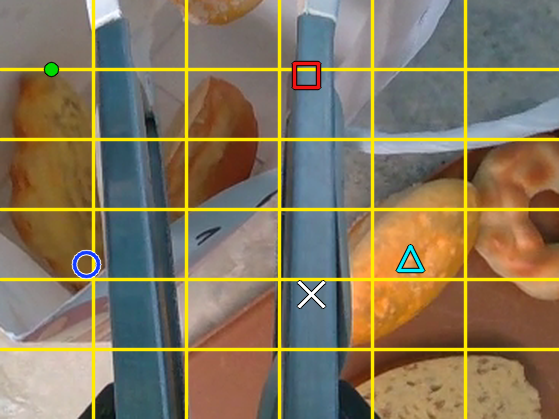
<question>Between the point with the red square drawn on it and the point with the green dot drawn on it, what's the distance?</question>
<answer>23.1 cm</answer>
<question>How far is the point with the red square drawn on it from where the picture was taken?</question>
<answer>10.7 cm</answer>
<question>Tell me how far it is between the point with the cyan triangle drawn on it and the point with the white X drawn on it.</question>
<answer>25.6 cm</answer>
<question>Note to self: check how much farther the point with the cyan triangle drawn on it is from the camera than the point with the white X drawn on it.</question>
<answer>24.7 cm</answer>
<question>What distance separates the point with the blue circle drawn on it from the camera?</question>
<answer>29.3 cm</answer>
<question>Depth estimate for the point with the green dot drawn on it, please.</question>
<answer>29.7 cm</answer>
